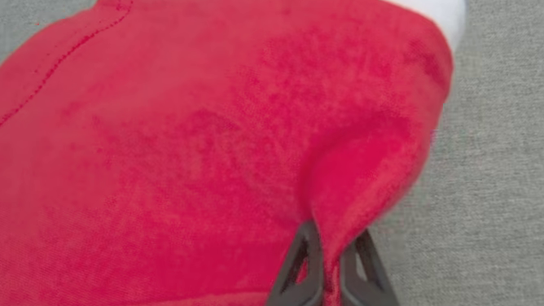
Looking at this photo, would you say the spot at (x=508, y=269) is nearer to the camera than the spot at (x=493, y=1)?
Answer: yes
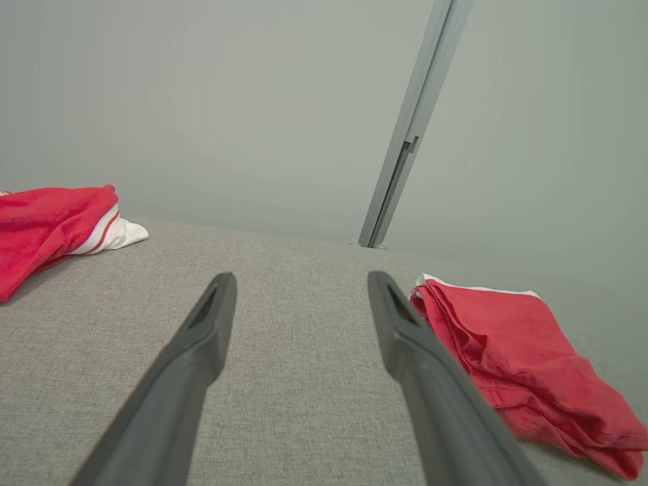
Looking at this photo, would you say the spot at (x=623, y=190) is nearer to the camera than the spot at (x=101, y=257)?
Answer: no
